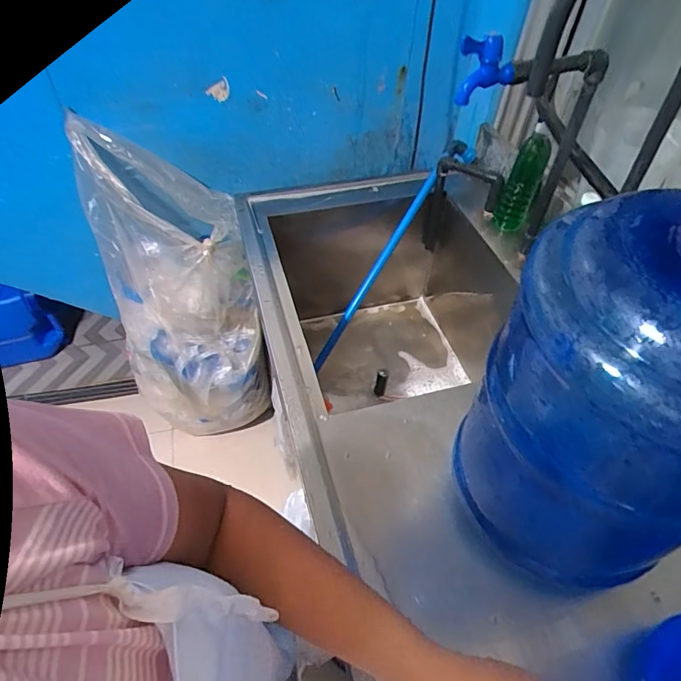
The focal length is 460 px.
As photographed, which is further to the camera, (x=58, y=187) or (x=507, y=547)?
(x=58, y=187)

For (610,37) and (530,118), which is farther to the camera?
(530,118)

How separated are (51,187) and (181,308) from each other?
17.67 inches

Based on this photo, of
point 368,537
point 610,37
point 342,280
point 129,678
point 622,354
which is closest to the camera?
point 129,678

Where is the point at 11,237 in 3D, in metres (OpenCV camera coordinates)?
(-0.909, -0.285, 1.270)

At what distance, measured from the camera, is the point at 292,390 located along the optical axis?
0.714 m

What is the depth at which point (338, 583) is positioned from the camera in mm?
362

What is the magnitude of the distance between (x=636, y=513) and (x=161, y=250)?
1079 millimetres

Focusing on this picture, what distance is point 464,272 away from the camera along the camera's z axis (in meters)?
1.296

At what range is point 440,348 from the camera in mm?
1249

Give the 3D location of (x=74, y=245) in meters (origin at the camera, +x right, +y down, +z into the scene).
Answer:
(-0.745, -0.267, 1.290)

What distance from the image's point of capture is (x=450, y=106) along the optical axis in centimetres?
122.4

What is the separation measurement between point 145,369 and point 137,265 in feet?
1.081

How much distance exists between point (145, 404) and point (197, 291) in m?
0.457

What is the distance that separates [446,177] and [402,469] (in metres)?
0.711

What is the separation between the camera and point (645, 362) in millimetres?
288

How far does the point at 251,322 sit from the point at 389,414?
0.734m

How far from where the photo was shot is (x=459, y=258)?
4.111 ft

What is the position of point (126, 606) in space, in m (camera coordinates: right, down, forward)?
(-0.111, 0.138, 0.239)

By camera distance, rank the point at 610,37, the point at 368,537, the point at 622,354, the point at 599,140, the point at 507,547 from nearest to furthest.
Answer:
1. the point at 622,354
2. the point at 507,547
3. the point at 368,537
4. the point at 599,140
5. the point at 610,37

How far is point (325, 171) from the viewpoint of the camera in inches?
52.57

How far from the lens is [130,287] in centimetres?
120.1

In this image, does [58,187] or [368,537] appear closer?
[368,537]
